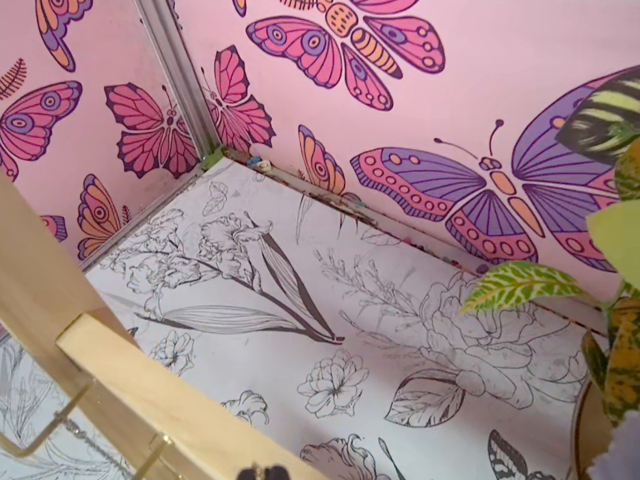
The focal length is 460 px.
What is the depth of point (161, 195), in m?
0.762
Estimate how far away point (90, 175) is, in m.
0.664
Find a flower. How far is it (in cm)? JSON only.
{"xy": [338, 373], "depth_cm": 42.6}
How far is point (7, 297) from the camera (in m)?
0.154
